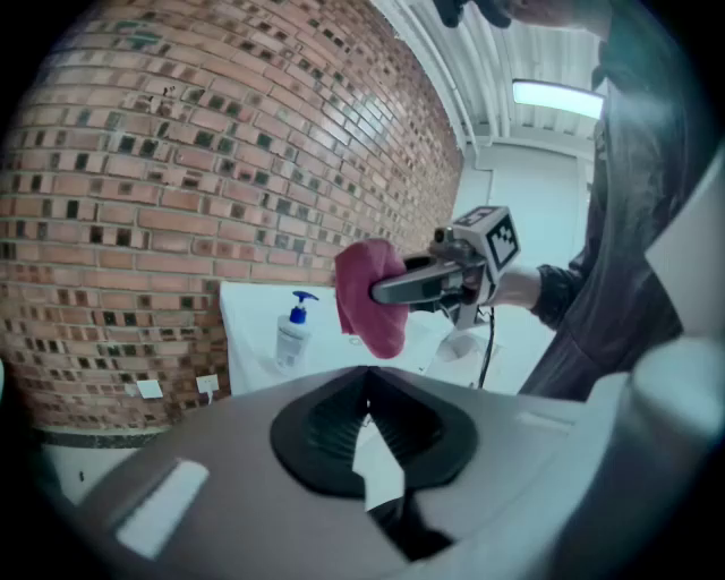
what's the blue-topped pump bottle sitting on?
a white table
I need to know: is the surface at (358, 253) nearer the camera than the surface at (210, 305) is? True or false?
True
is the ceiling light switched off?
no, it's lit
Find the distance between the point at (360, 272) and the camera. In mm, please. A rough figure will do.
182 millimetres
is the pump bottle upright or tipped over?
upright
